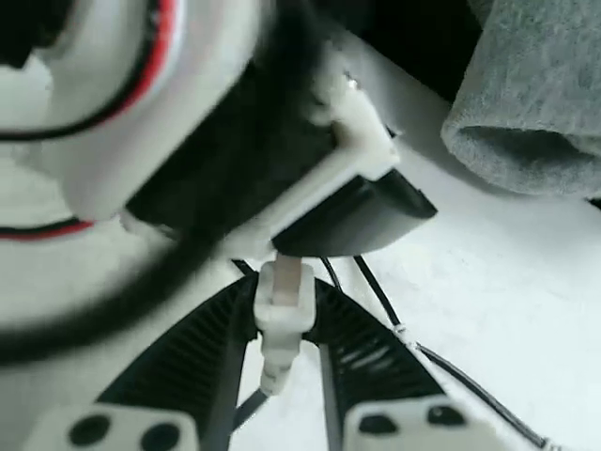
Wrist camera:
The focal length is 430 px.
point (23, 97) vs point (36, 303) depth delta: 3 in
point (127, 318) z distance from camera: 8 in
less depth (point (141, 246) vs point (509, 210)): Point (141, 246)
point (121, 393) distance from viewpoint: 3 in
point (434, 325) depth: 10 in
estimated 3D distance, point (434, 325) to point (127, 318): 7 in
